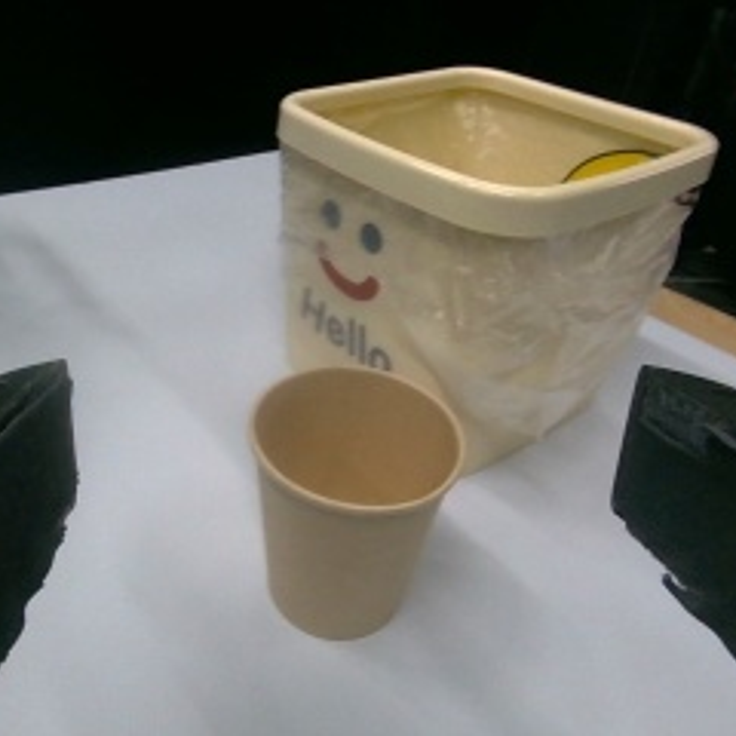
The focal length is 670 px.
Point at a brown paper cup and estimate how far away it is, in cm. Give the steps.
Position in the image: (357, 440)
Opposite edges: (357, 369), (357, 636)
Apparent span = 636 - 369 = 267 px
True span ~ 9.9 cm
Depth = focal length * true span / apparent span = 670 * 9.9 / 267 = 24.8 cm
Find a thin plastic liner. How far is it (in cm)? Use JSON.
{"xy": [498, 317], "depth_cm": 25.8}
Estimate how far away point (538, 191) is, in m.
0.24
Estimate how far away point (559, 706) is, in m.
0.23
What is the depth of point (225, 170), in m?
0.65
